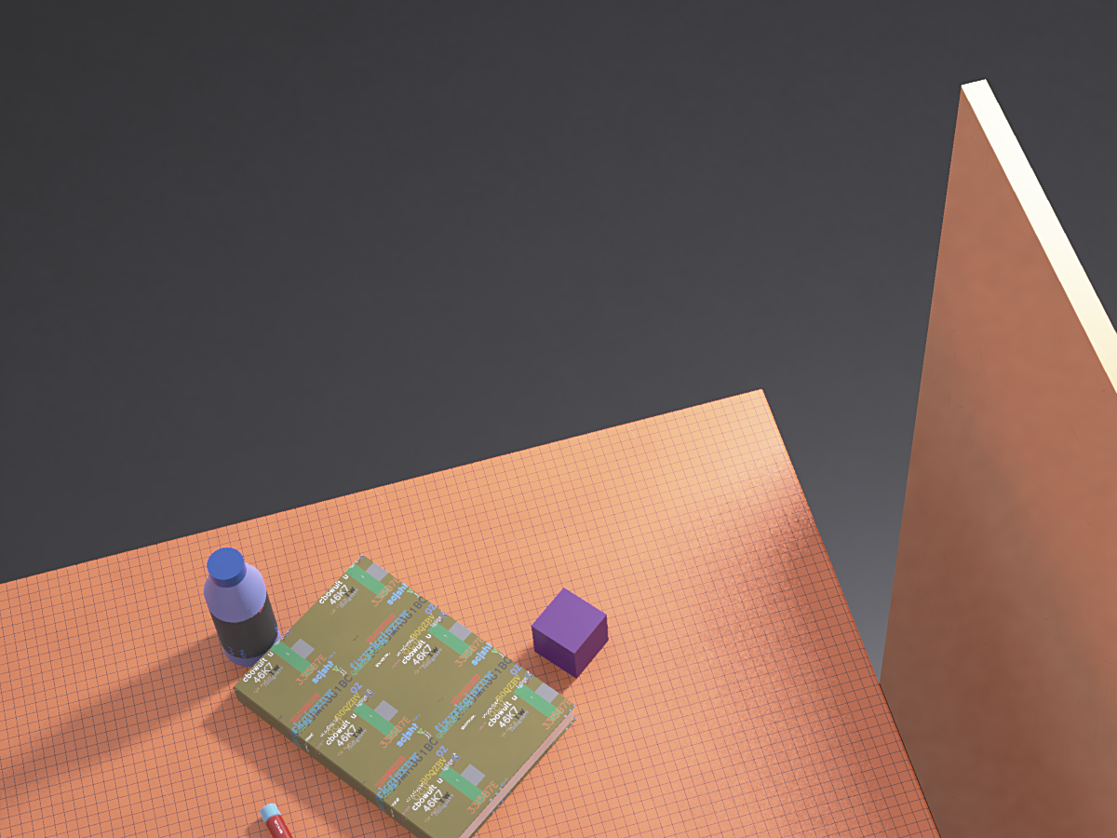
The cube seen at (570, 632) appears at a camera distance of 1.87 meters.
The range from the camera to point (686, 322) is 2.94 meters.
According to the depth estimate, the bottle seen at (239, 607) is 1.84 meters from the camera.
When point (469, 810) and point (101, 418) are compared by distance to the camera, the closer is point (469, 810).
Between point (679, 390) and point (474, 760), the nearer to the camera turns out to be point (474, 760).
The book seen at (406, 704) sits 1.87 meters from the camera.
